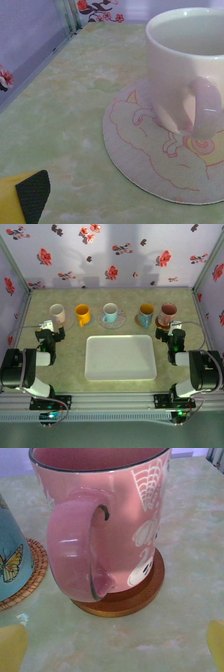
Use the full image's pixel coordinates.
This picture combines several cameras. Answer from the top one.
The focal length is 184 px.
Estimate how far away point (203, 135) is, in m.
0.115
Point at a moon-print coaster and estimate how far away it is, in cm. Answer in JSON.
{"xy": [126, 135], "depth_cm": 19.9}
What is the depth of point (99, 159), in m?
0.184
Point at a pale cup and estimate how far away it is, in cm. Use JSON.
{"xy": [196, 60], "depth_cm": 11.1}
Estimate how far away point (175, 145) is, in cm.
18.6
